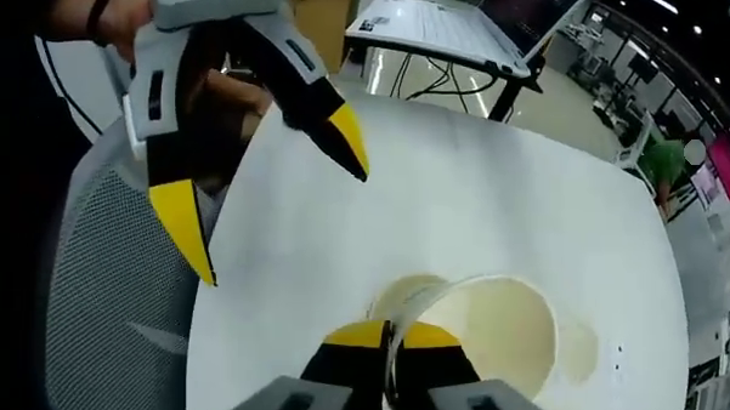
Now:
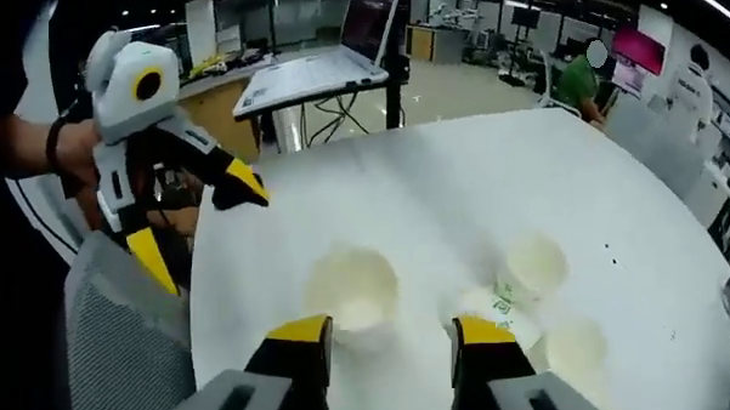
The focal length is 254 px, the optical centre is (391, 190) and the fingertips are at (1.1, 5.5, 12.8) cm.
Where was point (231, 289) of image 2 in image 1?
[270, 223]
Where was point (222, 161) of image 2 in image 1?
[326, 102]
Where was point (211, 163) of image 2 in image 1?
[308, 96]
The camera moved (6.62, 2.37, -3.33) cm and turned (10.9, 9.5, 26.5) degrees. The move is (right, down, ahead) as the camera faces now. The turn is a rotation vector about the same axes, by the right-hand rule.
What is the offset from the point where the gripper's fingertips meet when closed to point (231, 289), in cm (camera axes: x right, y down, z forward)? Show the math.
In image 1: (270, 223)
Lens distortion: too large to triangulate
Depth ≈ 25.9 cm
Right of the camera ≈ -20.3 cm
Down from the camera ≈ 12.7 cm
From the fingertips = (right, down, depth) − fingertips = (-20.3, 12.7, 25.9) − (1.1, 5.5, 12.8) = (-21.4, 7.2, 13.1) cm
Between the fingers? no
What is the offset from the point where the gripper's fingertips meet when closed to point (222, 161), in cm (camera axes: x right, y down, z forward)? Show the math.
In image 1: (326, 102)
Lens distortion: too large to triangulate
Depth ≈ 18.3 cm
Right of the camera ≈ -14.4 cm
Down from the camera ≈ -2.4 cm
From the fingertips = (right, down, depth) − fingertips = (-14.4, -2.4, 18.3) − (1.1, 5.5, 12.8) = (-15.5, -7.9, 5.5) cm
Between the fingers? no
